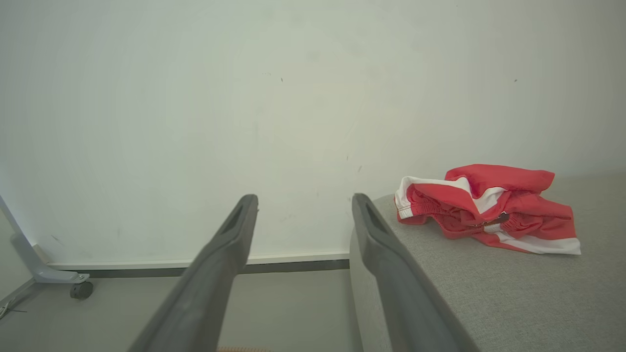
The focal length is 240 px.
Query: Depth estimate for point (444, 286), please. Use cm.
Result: Roughly 28.4 cm
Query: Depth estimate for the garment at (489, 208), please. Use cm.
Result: Roughly 30.6 cm
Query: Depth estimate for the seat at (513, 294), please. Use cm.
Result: Roughly 24.9 cm
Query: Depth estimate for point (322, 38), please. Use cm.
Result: Roughly 52.6 cm
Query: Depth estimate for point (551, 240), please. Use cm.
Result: Roughly 28.4 cm
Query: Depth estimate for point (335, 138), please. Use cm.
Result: Roughly 61.3 cm
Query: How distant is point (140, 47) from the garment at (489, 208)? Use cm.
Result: Roughly 77.9 cm
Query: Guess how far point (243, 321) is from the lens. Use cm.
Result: Roughly 65.1 cm
